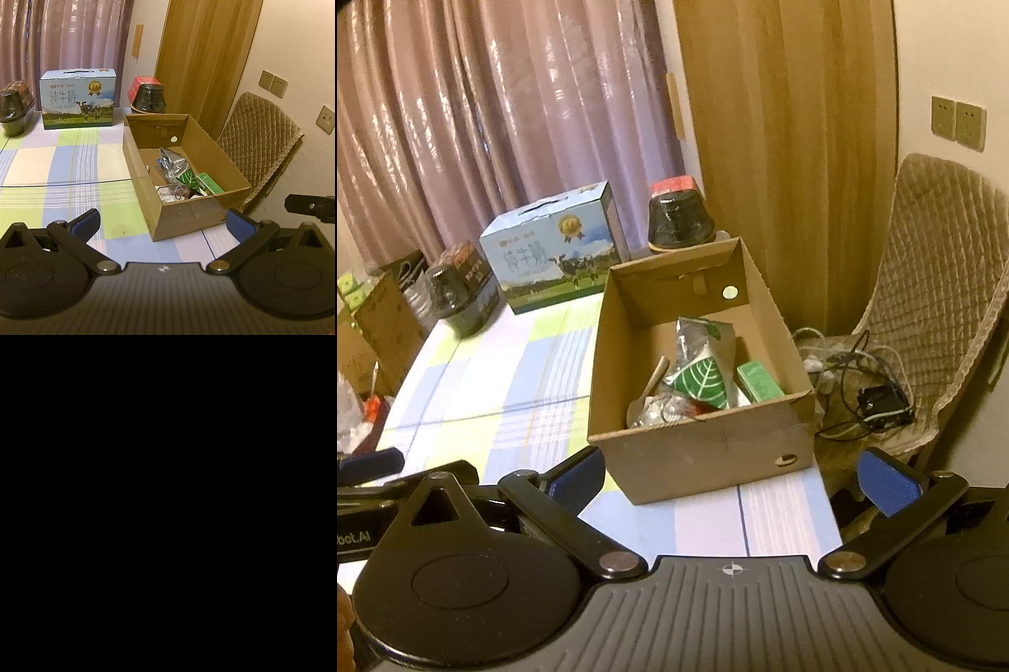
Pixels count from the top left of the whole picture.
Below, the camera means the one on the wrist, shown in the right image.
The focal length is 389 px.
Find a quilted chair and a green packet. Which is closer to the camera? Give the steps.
Quilted chair: pixel (951, 290), depth ≈ 69.3 cm
Green packet: pixel (759, 382), depth ≈ 46.2 cm
Compare the depths: 46.2 < 69.3
Answer: green packet
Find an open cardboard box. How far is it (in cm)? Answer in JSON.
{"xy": [702, 461], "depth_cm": 38.1}
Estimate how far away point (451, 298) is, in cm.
66.3
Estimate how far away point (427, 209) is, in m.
1.31
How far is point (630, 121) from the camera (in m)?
1.34
